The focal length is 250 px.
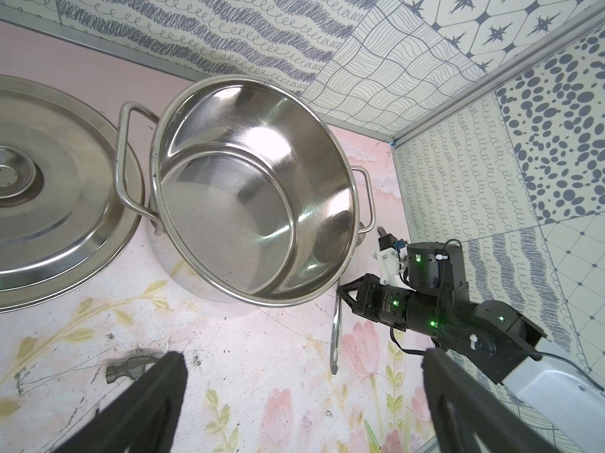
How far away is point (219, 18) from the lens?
396mm

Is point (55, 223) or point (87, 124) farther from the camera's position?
point (87, 124)

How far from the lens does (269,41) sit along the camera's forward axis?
447 mm

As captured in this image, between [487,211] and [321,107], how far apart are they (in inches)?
18.78

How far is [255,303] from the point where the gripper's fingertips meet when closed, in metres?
0.160

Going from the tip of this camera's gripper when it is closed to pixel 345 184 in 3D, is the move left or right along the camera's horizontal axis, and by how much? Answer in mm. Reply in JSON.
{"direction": "right", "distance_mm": 63}

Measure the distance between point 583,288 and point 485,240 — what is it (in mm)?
184

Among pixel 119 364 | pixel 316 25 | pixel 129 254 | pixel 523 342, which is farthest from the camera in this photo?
pixel 316 25

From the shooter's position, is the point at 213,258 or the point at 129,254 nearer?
the point at 129,254

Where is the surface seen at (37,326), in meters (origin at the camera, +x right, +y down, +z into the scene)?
(-0.291, 0.103, 0.282)

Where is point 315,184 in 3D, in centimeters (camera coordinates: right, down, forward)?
(2.2, -6.7, 42.9)

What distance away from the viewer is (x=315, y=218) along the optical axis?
0.442 m

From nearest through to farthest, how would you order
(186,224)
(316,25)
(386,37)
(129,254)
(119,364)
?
(119,364) < (129,254) < (186,224) < (316,25) < (386,37)

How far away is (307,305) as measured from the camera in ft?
1.569

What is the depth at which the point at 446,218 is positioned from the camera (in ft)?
2.334

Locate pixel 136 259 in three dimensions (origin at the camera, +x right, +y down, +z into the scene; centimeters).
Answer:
(-22.5, 4.1, 34.7)

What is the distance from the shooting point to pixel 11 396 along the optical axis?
0.858ft

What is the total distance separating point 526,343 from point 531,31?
57.6cm

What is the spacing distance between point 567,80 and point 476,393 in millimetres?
732

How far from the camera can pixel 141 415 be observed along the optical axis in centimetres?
7.2

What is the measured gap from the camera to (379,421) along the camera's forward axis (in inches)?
19.91

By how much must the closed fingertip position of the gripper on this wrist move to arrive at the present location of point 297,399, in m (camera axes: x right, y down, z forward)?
(-0.009, 0.219, 0.329)

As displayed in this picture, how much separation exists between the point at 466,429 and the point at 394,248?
39.6cm

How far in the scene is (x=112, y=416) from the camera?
0.066 meters

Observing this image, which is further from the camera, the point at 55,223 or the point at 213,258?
the point at 213,258

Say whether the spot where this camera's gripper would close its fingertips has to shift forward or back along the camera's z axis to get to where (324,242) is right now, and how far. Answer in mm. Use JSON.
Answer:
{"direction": "forward", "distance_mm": 304}

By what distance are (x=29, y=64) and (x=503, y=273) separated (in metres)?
0.927
